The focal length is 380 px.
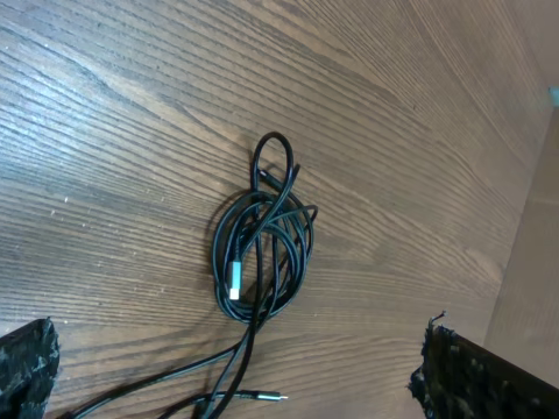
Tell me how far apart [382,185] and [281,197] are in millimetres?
189

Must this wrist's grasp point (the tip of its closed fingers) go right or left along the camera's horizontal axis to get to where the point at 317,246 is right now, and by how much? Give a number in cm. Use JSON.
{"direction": "right", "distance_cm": 4.7}

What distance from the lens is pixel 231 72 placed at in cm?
28.5

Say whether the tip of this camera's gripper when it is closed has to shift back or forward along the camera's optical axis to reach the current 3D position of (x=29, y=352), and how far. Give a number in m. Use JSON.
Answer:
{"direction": "back", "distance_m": 0.017}

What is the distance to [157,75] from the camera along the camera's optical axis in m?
0.245

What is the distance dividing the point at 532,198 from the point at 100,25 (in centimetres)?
90.8

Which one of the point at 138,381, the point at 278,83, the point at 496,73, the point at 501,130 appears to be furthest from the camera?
the point at 501,130

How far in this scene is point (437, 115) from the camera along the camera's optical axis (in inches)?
20.32

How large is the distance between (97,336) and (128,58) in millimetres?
186

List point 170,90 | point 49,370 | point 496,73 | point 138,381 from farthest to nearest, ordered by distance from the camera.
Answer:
point 496,73
point 138,381
point 170,90
point 49,370

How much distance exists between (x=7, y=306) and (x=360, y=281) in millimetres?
362

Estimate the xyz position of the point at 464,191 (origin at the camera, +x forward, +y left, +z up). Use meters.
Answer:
(0.621, -0.290, 0.028)

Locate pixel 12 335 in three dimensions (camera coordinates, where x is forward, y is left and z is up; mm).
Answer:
(74, 56, -27)

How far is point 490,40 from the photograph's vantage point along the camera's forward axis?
586 millimetres

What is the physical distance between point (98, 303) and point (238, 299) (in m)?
0.119

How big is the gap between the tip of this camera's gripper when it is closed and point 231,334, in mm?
254

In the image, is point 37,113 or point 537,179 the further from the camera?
point 537,179

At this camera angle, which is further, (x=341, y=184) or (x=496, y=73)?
(x=496, y=73)

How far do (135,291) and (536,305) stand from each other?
83.0 cm

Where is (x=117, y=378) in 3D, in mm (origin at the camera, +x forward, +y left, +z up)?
(264, 118, -123)

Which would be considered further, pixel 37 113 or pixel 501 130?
pixel 501 130

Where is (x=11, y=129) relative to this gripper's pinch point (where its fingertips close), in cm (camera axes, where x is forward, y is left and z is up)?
(9.8, 13.7, 7.7)

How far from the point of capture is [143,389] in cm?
28.2

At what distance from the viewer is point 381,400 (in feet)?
1.851

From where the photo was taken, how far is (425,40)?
46.4 centimetres

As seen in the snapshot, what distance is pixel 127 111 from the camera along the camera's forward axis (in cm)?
23.5

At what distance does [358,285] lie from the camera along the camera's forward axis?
46.2 cm
